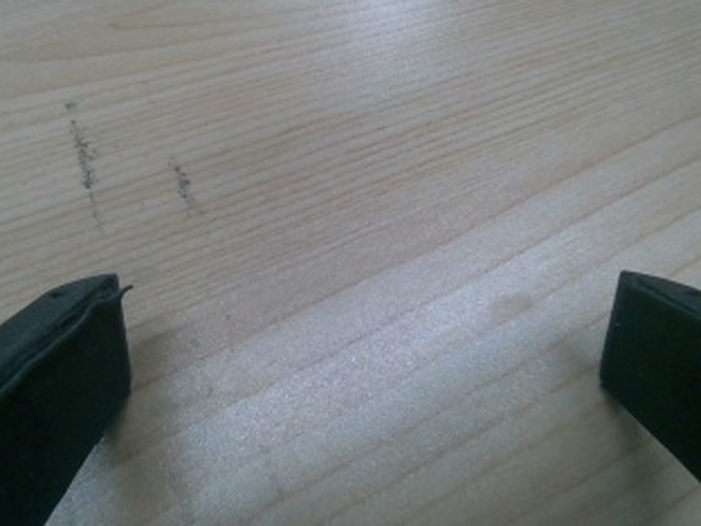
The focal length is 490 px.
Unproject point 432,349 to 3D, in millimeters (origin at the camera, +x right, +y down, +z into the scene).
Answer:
(17, 18, 102)

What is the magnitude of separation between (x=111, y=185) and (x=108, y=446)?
6.0 centimetres

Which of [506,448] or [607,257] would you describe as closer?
[506,448]

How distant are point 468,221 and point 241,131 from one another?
2.39 inches

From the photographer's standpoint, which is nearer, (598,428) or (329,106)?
(598,428)

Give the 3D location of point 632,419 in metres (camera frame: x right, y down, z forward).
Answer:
(0.054, 0.030, 0.098)

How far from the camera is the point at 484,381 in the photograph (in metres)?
0.100

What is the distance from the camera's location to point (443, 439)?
0.094 metres

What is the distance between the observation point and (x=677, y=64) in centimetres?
14.3

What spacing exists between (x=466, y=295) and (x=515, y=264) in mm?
14

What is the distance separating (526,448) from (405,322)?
33mm

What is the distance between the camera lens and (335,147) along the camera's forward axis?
0.123 metres

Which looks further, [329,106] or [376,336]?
[329,106]

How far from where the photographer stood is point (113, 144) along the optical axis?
0.119 meters

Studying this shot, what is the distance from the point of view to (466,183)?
0.396 feet

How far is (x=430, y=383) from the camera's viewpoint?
0.324ft

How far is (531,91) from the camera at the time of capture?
0.445 feet

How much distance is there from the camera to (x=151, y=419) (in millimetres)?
91

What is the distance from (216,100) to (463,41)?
7.2cm

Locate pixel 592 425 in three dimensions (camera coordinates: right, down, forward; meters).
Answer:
(0.046, 0.031, 0.098)

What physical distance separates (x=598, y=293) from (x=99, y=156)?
4.78 inches
